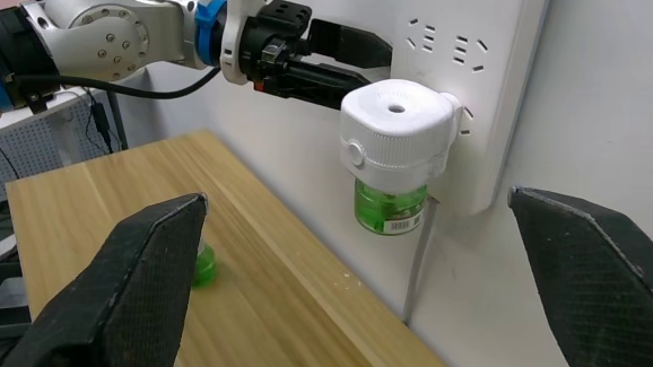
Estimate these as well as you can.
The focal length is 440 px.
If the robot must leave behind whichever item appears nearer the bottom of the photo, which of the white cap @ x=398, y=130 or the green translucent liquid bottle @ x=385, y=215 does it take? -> the white cap
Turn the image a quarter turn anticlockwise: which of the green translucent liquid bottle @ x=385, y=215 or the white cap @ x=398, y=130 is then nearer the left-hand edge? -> the white cap
